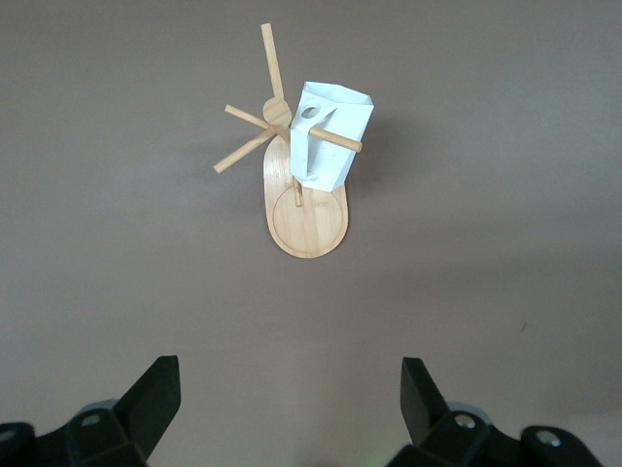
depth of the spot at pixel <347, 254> roughly 0.649 m
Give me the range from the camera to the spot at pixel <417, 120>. roughly 0.619 m
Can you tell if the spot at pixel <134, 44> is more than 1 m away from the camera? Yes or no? no
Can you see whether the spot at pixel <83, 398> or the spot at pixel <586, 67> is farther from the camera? the spot at pixel <83, 398>
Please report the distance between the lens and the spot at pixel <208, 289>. roughly 0.665 m
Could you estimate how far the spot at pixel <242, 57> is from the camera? roughly 0.617 m
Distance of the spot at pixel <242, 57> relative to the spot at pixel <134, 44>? roughly 0.182 m
